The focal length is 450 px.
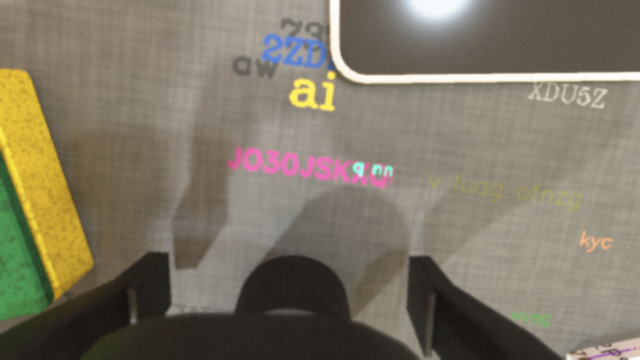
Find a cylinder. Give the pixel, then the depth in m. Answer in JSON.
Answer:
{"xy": [294, 289], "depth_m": 0.134}

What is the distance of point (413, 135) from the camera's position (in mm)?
151

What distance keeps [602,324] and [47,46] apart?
0.705 feet

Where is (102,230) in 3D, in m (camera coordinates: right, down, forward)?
(-0.075, 0.017, 0.156)

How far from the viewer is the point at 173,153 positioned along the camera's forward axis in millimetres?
151

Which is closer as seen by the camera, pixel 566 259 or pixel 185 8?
pixel 185 8

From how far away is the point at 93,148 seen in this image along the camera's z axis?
15.0 cm

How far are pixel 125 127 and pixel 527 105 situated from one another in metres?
0.132

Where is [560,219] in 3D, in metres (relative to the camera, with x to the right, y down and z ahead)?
(0.084, 0.014, 0.159)

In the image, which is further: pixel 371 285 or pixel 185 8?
pixel 371 285

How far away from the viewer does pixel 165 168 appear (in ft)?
0.498

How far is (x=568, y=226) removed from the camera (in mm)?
160

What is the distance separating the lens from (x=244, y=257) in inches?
6.29

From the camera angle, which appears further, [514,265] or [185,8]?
[514,265]

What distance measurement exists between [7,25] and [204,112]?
0.213 feet

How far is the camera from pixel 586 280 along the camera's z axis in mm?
165

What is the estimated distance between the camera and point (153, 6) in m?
0.140

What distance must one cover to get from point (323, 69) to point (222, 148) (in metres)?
0.042
